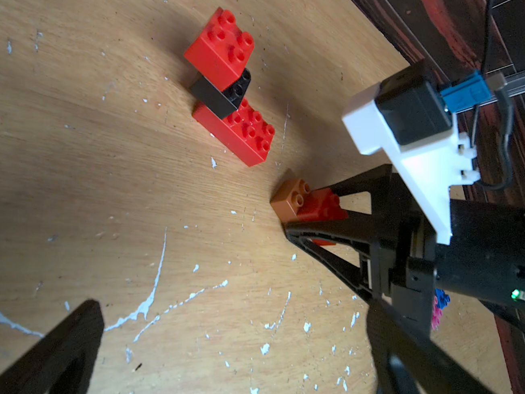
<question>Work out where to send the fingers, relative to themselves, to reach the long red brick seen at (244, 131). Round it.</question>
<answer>1 inch to the right, 0 inches up and 5 inches forward</answer>
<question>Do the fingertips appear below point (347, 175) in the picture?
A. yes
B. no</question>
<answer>A. yes</answer>
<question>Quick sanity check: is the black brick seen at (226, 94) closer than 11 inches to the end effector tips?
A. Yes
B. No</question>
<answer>A. Yes</answer>
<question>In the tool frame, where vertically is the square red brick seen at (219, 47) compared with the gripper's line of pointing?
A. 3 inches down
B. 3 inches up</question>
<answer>B. 3 inches up</answer>
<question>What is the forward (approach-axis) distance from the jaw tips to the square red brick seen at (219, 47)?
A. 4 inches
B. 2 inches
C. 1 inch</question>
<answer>A. 4 inches</answer>
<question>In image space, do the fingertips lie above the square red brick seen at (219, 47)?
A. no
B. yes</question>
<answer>A. no</answer>
